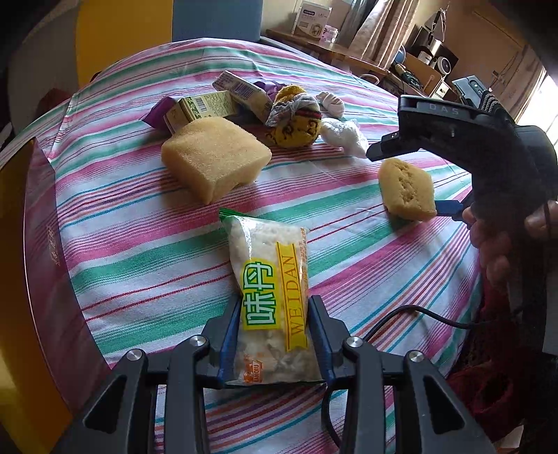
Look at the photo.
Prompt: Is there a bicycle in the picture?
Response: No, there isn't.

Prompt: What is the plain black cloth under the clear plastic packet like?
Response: The cloth isn't plain black; it has colourful stripes.

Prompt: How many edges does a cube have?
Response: A cube has 12 edges.

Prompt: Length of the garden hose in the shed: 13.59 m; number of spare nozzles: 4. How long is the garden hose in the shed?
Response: 13.59 m

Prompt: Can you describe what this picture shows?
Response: Black gripper fingers are around a clear plastic packet on a striped cloth, with sponge-like blocks and other small items nearby and a hand holding a black device at the right.

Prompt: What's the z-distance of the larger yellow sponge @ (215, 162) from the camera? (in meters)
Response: ~0.130 m.

